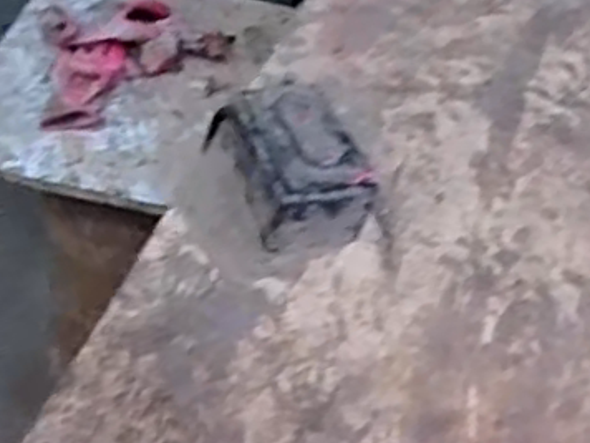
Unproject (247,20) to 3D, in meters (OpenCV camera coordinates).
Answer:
(-0.068, -0.288, 1.337)

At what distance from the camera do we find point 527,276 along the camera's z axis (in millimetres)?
670

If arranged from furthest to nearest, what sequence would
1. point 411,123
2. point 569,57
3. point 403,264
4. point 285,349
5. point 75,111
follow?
1. point 75,111
2. point 569,57
3. point 411,123
4. point 403,264
5. point 285,349

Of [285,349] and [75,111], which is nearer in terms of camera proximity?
[285,349]

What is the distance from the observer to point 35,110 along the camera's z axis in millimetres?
1183

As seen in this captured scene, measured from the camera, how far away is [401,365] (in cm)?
60.7

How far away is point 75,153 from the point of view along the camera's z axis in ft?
3.745

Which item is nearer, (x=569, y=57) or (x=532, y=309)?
(x=532, y=309)

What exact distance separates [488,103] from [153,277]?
332 millimetres

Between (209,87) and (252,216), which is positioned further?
(209,87)

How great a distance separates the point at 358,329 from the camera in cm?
62.1

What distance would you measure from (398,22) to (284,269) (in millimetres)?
307

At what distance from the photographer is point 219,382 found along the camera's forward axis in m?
0.576

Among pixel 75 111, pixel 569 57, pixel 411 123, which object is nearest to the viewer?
pixel 411 123

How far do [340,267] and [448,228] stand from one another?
9.3 cm

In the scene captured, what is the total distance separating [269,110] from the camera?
0.649 meters

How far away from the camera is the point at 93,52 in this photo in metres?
1.232

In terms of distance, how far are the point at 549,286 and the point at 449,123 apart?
165 millimetres

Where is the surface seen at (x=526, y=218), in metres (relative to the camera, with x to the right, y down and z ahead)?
(0.171, -0.002, 0.708)

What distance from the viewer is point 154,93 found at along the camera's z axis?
122.5 cm

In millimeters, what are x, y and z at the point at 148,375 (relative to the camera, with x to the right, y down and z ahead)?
(-91, 96, 571)

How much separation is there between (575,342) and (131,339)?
0.299m
